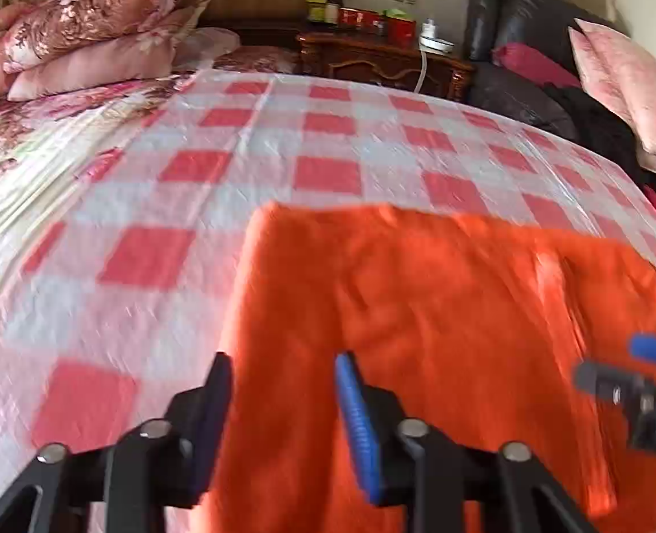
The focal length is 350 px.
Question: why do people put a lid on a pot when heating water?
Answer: a lid keeps the heat in so the water boils faster.

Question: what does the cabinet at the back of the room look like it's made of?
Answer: dark carved wood

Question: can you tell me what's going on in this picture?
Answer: black gripper fingers are over an orange cloth lying on a shiny checked sheet, with pink pillows, a carved wooden cabinet and a dark leather-look seat behind.

Question: Checking: how far is the tins at (367, 20) from my camera right now? No need to be exact.
Answer: 1040 millimeters

Question: Let me know the depth of the point at (305, 409). No need to be exact.
Answer: 143 millimeters

Question: Let me know the depth of the nightstand at (385, 56). No need to be exact.
Answer: 944 millimeters

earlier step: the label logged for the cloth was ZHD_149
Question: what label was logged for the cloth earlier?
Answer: the label logged for the cloth was ZHD_149.

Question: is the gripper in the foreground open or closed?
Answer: it's open, with a gap between its two fingers.

